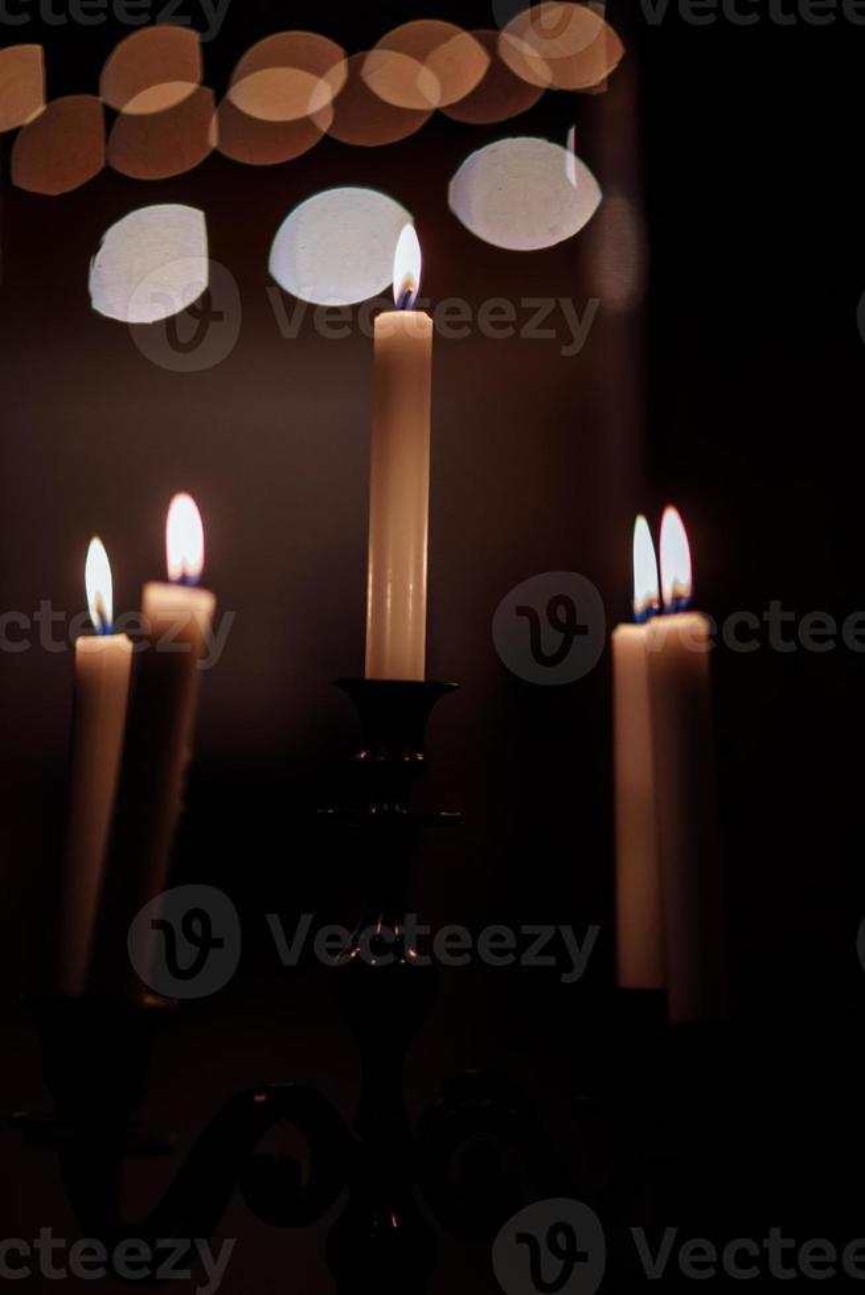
### In the real world, how wide is the wax candle body at pixel x=151, y=771 (centimeters)?
2.1 cm

### Any idea how wide the candelabra arm at pixel x=212, y=1163 is (centimeters)?
11.4 cm

### Which is greater in size, the wax candle body at pixel x=151, y=771 or the candle flame at pixel x=644, y=574?
the wax candle body

### How wide does the candle flame at pixel x=644, y=574 measure (centimeters)?
1.0 cm

### I'd like to know the width of the cream colored candle at pixel x=687, y=790. (Unit: centimeters)
2.1 cm

